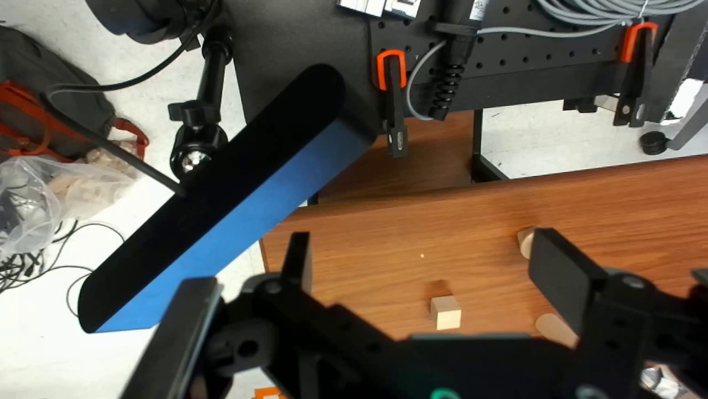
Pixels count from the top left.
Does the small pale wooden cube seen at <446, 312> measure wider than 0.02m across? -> yes
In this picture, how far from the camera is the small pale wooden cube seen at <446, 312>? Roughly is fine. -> 52cm
